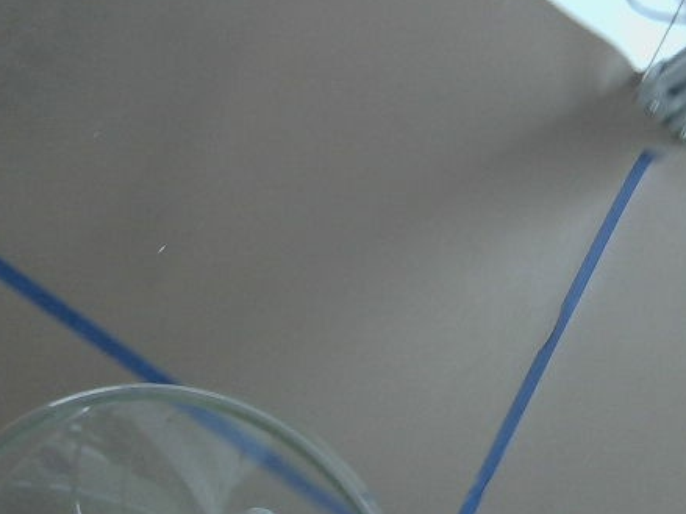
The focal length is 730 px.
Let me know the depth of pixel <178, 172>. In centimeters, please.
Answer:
Close to 45.3 cm.
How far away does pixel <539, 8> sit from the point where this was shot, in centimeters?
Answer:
Estimated at 58.2 cm.
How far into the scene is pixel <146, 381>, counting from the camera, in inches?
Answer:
Roughly 16.4 in from the viewpoint.
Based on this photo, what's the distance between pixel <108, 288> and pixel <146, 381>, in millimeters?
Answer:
That's roughly 58 mm.
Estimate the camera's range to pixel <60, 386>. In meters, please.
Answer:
Estimated at 0.401 m.
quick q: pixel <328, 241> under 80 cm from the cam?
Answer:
Yes
